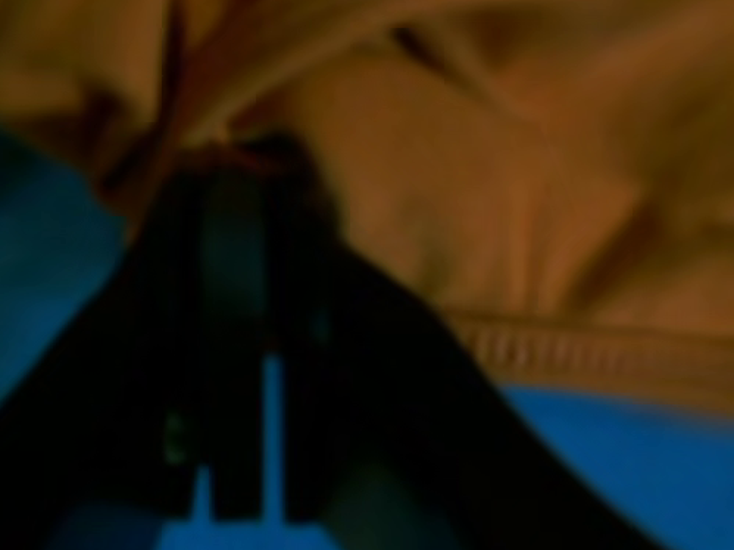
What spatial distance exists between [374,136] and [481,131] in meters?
0.017

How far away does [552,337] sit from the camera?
13.5 centimetres

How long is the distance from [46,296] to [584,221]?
3.63 inches

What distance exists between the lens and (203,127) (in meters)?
0.116

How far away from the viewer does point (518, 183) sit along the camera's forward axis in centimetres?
13.1

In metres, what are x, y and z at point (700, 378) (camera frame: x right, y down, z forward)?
(0.052, 0.017, 0.137)

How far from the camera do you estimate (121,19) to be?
0.117 metres

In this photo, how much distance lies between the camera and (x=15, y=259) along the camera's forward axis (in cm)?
13.6

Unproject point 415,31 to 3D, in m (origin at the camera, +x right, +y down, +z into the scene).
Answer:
(0.007, -0.037, 0.124)

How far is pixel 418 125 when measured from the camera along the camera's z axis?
0.417ft

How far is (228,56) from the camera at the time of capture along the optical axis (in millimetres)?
118

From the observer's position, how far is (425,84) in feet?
0.417

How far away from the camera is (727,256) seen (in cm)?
13.5

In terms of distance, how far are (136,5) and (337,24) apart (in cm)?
3.0

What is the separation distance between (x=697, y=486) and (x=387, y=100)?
83mm

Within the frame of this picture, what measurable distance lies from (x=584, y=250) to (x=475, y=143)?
0.083 feet

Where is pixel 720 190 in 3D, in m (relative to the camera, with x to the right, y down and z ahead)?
(0.054, -0.013, 0.135)
